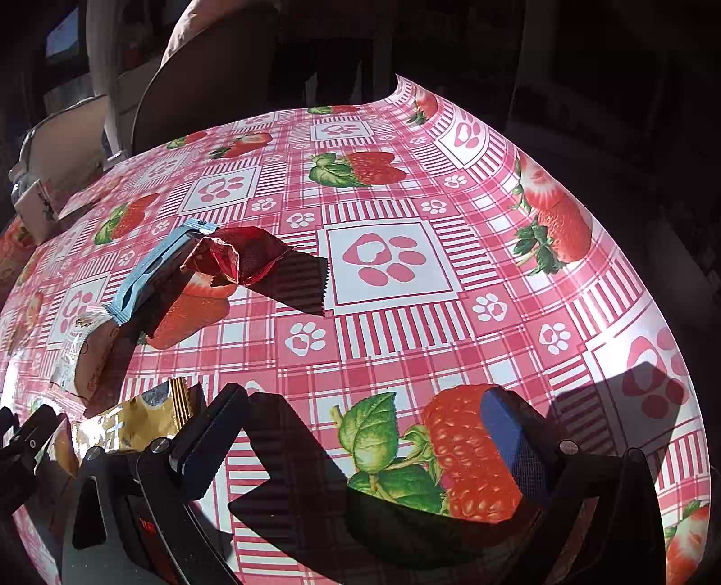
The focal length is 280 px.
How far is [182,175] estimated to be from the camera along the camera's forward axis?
0.808ft

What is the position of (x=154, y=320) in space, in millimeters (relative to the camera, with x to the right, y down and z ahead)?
(-126, 9, 133)

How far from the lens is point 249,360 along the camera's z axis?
0.122m

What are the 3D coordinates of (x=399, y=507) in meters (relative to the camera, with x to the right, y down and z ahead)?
(0.014, 0.076, 0.084)

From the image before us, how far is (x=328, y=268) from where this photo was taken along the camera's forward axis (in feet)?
0.511

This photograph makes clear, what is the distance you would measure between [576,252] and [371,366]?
0.132 m

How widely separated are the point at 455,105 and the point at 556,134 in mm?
2234

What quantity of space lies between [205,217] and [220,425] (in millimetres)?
177

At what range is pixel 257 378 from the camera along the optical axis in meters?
0.117

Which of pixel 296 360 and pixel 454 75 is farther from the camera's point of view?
pixel 454 75

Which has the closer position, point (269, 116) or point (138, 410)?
point (138, 410)

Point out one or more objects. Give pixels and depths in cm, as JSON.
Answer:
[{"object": "blue packet", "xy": [152, 269], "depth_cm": 13.6}]

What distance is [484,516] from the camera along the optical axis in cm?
7.8

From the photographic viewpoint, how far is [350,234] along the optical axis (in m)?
0.173

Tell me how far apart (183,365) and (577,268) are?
0.721ft

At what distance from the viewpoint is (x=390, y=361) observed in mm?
123

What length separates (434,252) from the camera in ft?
0.537
